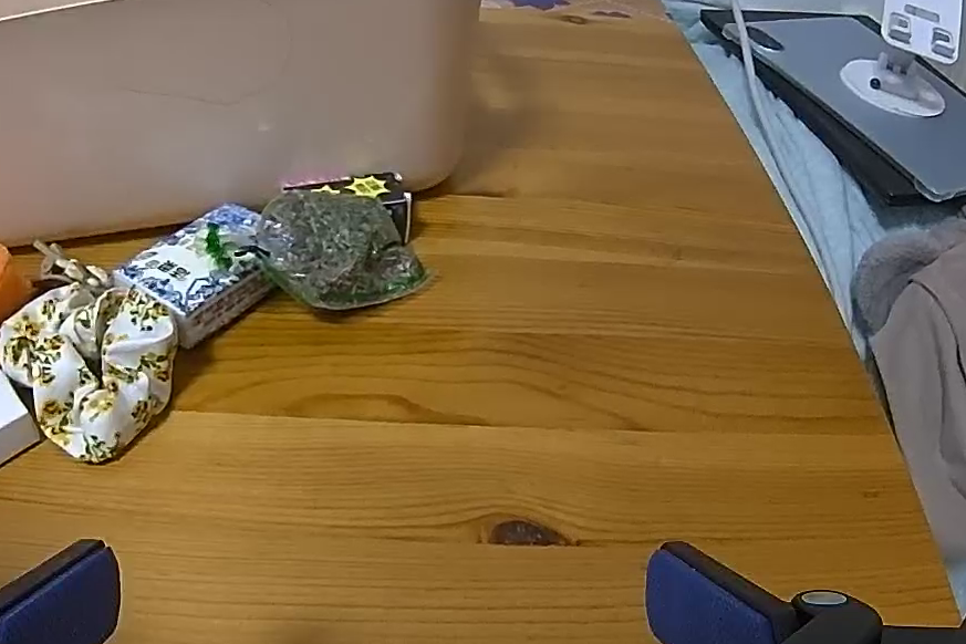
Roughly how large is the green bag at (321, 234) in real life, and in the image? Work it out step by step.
Actual size: about 5.5 cm
Edges: (293, 190), (367, 305)
Apparent size = sqrt((367 - 293)^2 + (305 - 190)^2) = 137 px
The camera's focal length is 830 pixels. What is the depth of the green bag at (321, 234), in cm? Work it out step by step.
Distance = focal length * actual size / apparent size = 830 * 5.5 / 137 = 33.3 cm
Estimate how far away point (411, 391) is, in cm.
29.2
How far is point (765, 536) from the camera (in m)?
0.243
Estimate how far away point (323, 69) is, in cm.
31.5
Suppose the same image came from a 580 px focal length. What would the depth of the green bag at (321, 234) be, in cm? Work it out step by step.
Distance = focal length * actual size / apparent size = 580 * 5.5 / 137 = 23.3 cm
